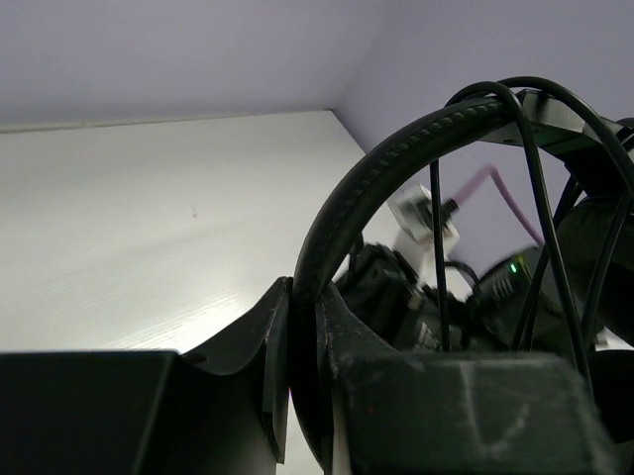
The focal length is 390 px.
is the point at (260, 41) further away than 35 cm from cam yes
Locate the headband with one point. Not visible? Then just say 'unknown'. (396, 158)
